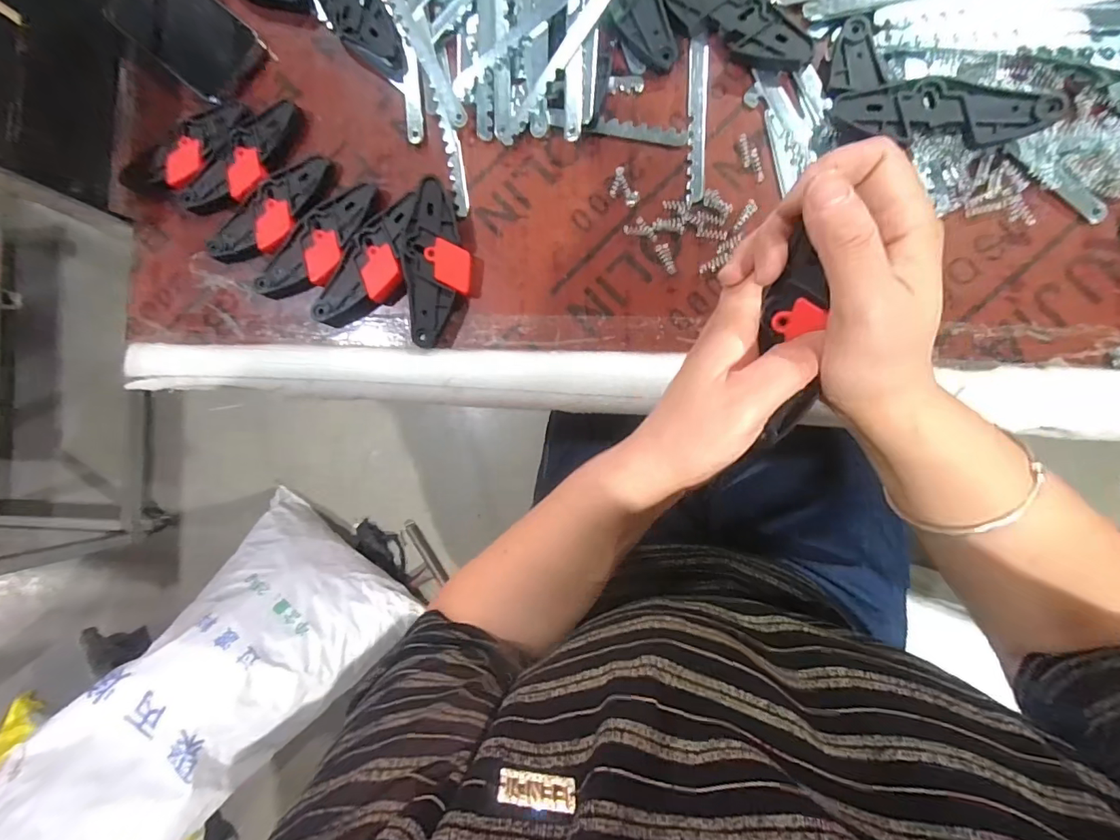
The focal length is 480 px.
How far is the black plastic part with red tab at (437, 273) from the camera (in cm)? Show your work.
Edge pixels: (424, 179), (443, 343)
Physical size: about 12.6 cm
Size in pixels = sqrt((443 - 424)^2 + (343 - 179)^2) = 165 px
Depth = focal length * physical size / size in pixels = 480 * 12.6 / 165 = 36.7 cm
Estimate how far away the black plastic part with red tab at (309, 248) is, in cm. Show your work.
Edge pixels: (368, 183), (277, 300)
Physical size: about 11.8 cm
Size in pixels = sqrt((368 - 277)^2 + (300 - 183)^2) = 148 px
Depth = focal length * physical size / size in pixels = 480 * 11.8 / 148 = 38.3 cm
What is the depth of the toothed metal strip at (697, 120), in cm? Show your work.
Edge pixels: (698, 37), (697, 203)
Physical size: about 12.3 cm
Size in pixels = sqrt((698 - 697)^2 + (203 - 37)^2) = 166 px
Depth = focal length * physical size / size in pixels = 480 * 12.3 / 166 = 35.6 cm
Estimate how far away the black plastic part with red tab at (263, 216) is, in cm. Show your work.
Edge pixels: (325, 158), (224, 263)
Physical size: about 11.8 cm
Size in pixels = sqrt((325 - 224)^2 + (263 - 158)^2) = 146 px
Depth = focal length * physical size / size in pixels = 480 * 11.8 / 146 = 38.8 cm
